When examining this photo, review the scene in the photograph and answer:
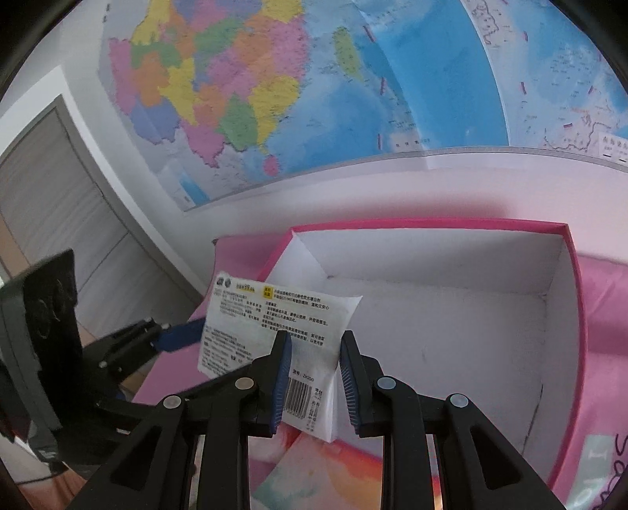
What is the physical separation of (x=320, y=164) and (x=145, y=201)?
101.4 centimetres

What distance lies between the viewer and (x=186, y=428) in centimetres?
5.6

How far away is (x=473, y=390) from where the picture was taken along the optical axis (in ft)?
0.504

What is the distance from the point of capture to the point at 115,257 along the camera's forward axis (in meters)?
0.966

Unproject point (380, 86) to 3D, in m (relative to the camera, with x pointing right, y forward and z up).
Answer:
(0.051, 0.144, 0.150)

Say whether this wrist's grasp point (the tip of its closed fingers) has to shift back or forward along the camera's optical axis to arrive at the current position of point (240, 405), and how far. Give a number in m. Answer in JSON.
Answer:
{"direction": "back", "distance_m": 0.067}

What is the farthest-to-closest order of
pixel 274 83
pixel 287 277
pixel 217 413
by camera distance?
pixel 287 277
pixel 274 83
pixel 217 413

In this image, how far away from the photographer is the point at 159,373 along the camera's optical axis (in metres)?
0.380

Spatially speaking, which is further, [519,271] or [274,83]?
[274,83]

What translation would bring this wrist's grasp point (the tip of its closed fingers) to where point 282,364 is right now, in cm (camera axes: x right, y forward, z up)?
(-1.4, -4.2, 0.2)

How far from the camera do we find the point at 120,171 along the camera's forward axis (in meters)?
0.788

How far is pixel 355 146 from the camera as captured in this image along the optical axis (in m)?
0.207

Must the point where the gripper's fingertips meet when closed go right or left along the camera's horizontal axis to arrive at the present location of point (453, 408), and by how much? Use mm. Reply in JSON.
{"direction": "right", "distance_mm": 40}

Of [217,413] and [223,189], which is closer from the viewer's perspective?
[217,413]

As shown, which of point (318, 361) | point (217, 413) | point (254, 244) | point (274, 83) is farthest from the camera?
point (254, 244)

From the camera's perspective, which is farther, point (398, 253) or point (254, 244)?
point (254, 244)

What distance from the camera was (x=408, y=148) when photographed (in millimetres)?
177

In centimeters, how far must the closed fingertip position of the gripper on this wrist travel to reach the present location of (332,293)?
18.4

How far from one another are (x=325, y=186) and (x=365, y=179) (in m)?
0.056

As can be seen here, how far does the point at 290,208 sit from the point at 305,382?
0.275 m

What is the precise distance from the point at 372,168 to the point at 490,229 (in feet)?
0.410

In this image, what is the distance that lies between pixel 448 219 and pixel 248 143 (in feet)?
0.847

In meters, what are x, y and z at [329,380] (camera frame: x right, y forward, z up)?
(0.007, 0.113, -0.052)

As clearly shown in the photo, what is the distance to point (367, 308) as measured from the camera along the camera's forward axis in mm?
267

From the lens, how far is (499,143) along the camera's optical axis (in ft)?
0.405

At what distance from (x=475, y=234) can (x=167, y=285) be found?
145.4 cm

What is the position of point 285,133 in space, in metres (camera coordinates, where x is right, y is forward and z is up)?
(-0.034, 0.234, 0.158)
